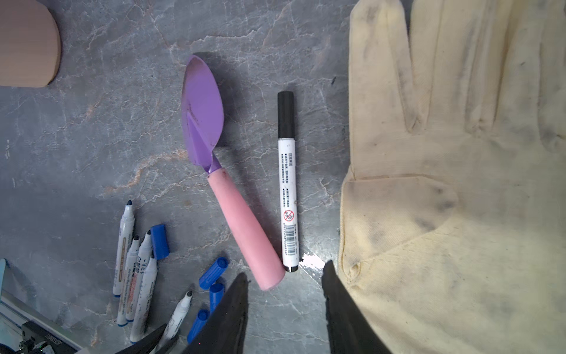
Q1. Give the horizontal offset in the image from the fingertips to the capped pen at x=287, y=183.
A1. 0.3 cm to the right.

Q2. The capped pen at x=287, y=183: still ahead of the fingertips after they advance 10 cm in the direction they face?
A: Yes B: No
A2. B

